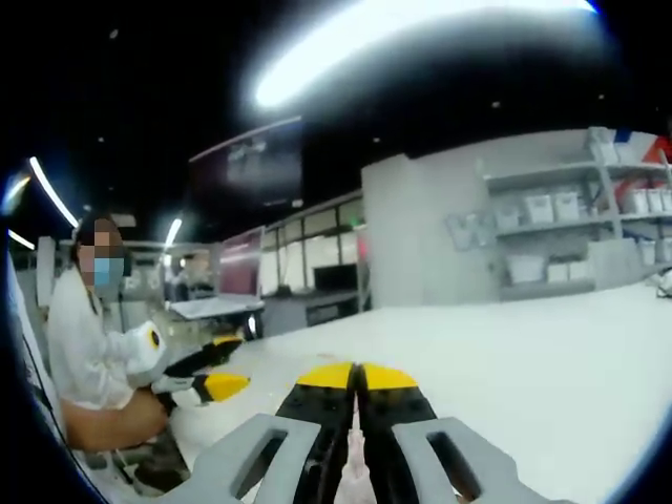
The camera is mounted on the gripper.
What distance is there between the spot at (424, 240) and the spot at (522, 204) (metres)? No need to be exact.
My estimate is 1.39 metres.
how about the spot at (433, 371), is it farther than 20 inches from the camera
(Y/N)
N
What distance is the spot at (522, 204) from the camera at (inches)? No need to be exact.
Its depth is about 73 inches.
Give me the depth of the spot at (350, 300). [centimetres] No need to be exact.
289 centimetres or so.
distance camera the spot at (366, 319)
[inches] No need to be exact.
Somewhere near 39 inches.
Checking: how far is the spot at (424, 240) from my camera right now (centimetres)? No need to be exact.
285 centimetres from the camera.
